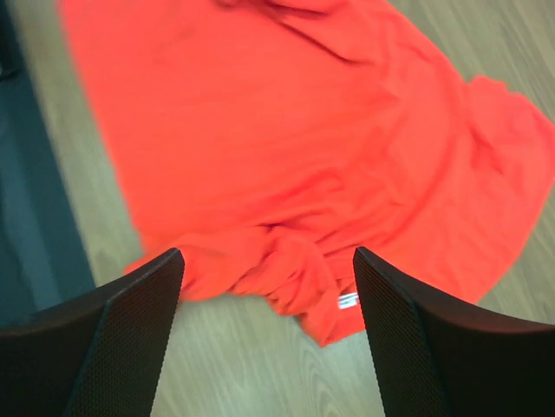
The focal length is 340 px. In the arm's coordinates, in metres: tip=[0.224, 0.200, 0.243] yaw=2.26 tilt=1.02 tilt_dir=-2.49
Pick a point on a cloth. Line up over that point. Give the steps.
Cloth: pixel (282, 135)
Going straight down, the gripper lands at: (264, 259)
Error right in the picture ≈ 0.021 m
Error up in the picture ≈ 0.140 m
Picture right, in the arm's axes = (cos(yaw), sin(yaw)) = (cos(2.26), sin(2.26)) = (-0.636, 0.772)
Picture up, in the arm's axes = (-sin(yaw), cos(yaw)) = (-0.772, -0.636)
Move = error right * picture right + error up * picture up = 0.021 * (-0.636, 0.772) + 0.140 * (-0.772, -0.636) = (-0.121, -0.073) m
New position = tip + move = (0.224, 0.200) + (-0.121, -0.073) = (0.103, 0.127) m
Distance to move = sqrt((-0.121)^2 + (-0.073)^2) = 0.141 m
Lined up to begin with (within 0.02 m)? 0.141 >= 0.02, so no
